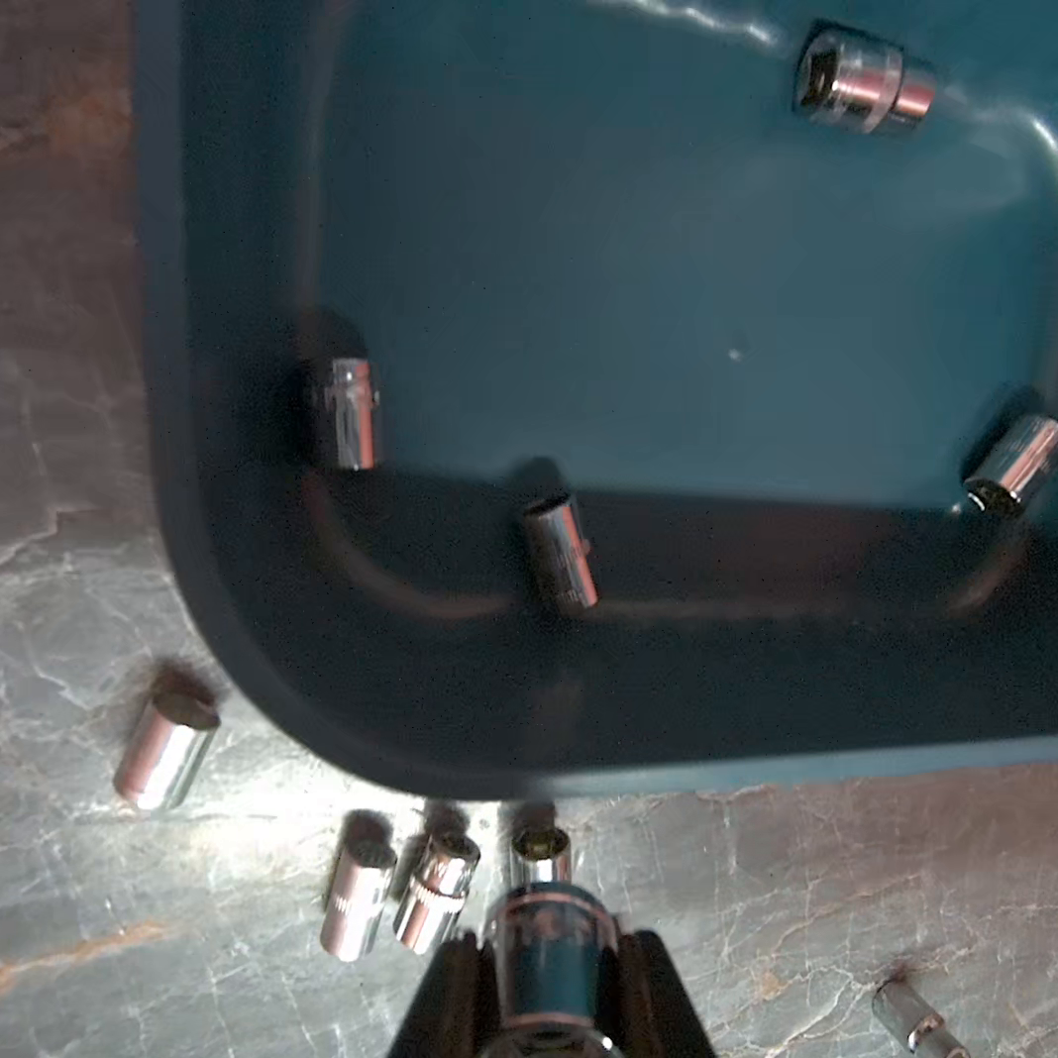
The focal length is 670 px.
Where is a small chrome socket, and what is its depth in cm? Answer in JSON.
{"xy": [862, 88], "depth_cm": 15.7}
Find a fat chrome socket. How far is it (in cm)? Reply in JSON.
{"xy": [446, 869], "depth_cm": 17.1}
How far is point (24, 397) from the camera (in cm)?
13.6
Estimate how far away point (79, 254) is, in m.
0.134
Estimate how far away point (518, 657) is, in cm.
15.2
